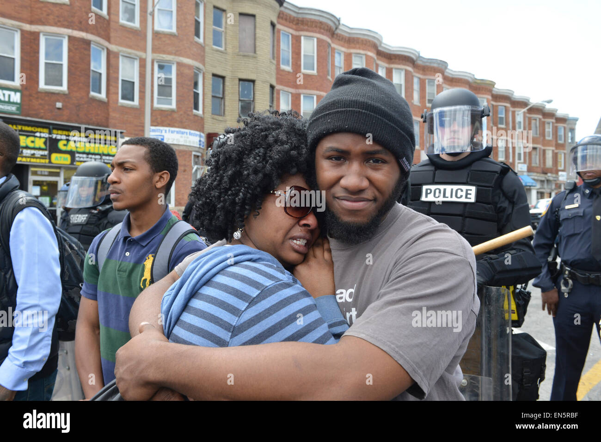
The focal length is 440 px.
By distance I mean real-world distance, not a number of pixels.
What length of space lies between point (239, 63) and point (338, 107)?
20.7 metres

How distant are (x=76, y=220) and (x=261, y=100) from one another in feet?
54.7

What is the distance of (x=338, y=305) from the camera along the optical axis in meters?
1.45

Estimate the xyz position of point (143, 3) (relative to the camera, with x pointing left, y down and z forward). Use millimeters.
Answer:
(6349, -8754, 17781)

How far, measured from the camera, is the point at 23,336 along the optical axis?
243 centimetres

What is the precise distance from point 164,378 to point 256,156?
0.83 m

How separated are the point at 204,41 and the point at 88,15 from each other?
5.15 meters

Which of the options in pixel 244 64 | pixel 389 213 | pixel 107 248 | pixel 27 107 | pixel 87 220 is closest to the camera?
pixel 389 213

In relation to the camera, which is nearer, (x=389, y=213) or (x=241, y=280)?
(x=241, y=280)

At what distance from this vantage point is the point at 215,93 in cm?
2041

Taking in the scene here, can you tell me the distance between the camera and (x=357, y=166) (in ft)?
5.04

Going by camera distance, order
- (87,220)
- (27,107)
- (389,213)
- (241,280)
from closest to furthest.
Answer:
(241,280) → (389,213) → (87,220) → (27,107)

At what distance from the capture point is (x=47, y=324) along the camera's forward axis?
8.26 ft

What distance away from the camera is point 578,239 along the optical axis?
4516 millimetres

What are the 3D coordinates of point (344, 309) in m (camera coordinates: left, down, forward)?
(-0.15, 0.30, 1.49)

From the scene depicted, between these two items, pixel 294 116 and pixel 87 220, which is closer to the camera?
pixel 294 116

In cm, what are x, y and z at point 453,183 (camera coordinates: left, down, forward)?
(-135, -33, 389)

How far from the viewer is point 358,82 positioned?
1606mm

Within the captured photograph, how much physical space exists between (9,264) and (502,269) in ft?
10.6

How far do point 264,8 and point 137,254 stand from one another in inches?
845

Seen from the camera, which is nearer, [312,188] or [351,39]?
[312,188]

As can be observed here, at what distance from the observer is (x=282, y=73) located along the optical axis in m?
23.6

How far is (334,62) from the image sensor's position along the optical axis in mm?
26844
